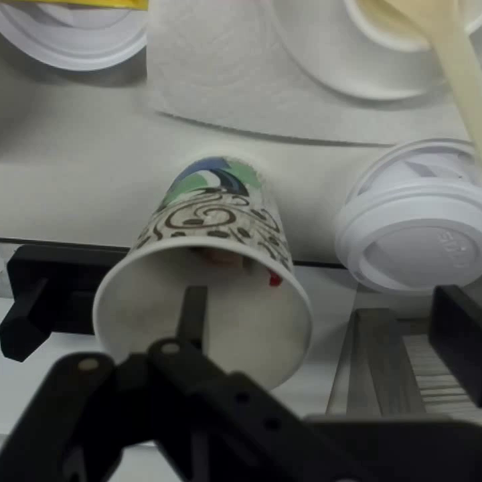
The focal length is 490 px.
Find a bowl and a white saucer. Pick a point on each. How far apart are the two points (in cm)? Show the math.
Bowl: at (390, 31), depth ≈ 18.9 cm
White saucer: at (75, 37), depth ≈ 24.0 cm
Difference across the image ≈ 13.9 cm
Depth difference = 24.0 − 18.9 = 5.1 cm
Distance = √(difference across the image² + depth difference²) = √(13.9² + 5.1²) = 14.8 cm
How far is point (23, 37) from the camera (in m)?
0.236
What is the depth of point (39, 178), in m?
0.293
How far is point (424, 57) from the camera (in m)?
0.225
